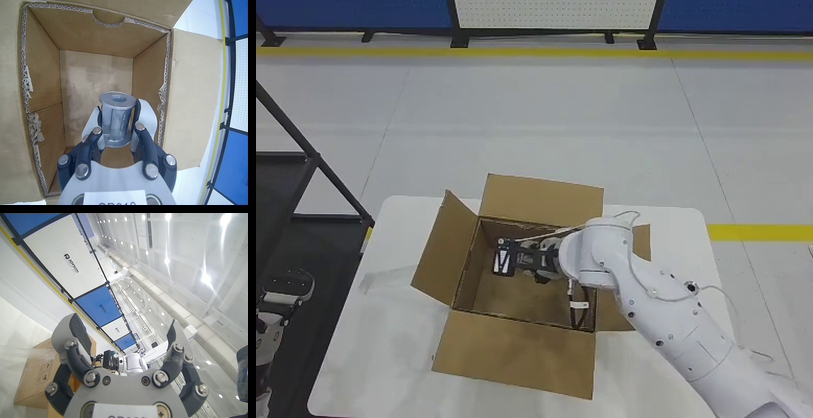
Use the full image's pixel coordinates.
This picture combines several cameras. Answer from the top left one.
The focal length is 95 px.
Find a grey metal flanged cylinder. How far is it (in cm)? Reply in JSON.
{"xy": [116, 118], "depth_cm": 10.4}
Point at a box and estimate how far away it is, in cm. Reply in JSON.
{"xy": [42, 58], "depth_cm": 16.1}
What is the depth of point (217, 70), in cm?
18.9
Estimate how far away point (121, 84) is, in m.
0.311
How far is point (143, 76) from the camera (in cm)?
25.8
